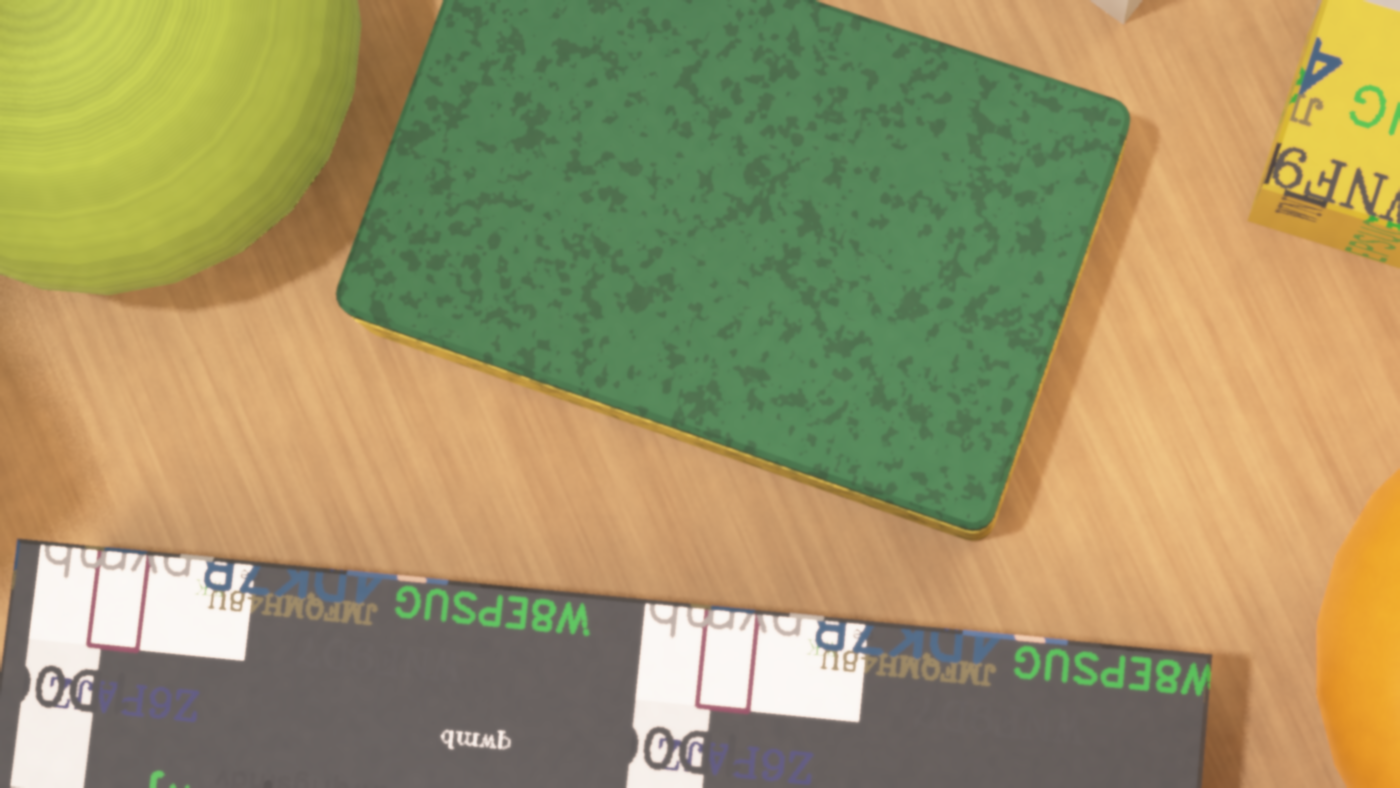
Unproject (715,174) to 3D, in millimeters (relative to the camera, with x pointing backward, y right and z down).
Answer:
(-516, 2, -35)

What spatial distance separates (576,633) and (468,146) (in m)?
0.083

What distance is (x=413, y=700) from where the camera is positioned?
1.632 feet

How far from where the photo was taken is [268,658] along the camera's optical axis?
50.0 cm

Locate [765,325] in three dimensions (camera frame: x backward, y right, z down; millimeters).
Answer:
(-513, 10, -11)

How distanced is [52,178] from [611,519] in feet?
0.367

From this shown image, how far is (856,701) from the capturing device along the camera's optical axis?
0.492 metres

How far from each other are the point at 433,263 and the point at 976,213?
0.087m

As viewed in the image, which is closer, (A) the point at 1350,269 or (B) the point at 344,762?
(B) the point at 344,762

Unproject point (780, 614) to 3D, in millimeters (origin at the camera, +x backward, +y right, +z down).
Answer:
(-495, 12, 34)

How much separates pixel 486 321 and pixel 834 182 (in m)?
0.060

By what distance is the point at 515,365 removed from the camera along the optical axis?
515 mm

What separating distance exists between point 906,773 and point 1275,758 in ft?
0.231

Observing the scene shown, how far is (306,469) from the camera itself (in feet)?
1.781

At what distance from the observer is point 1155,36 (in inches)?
21.26

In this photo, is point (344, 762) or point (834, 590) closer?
point (344, 762)

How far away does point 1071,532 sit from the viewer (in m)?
0.531

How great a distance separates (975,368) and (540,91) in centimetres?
8.3

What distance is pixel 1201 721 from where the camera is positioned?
0.487m

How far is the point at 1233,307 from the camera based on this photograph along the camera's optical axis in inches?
20.99
